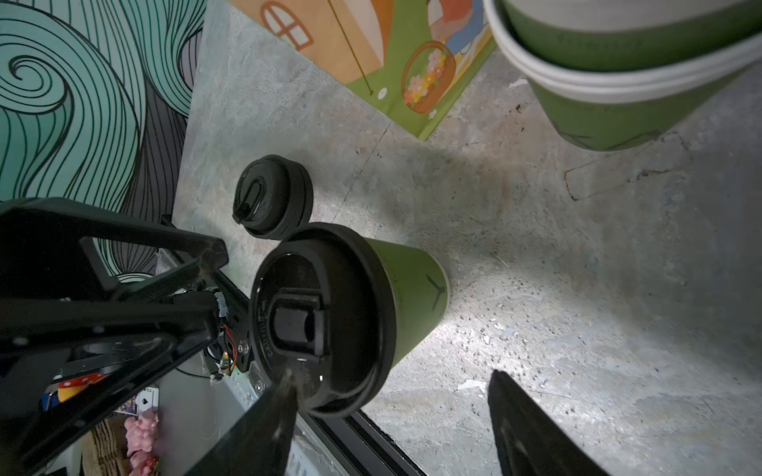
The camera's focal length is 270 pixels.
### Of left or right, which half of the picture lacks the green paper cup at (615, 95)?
Left.

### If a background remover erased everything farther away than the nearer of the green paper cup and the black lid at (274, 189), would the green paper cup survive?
Yes.

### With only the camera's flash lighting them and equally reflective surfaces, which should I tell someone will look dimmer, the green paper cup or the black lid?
The black lid.

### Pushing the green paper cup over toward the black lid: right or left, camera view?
Left.

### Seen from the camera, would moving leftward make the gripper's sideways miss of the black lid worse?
No.

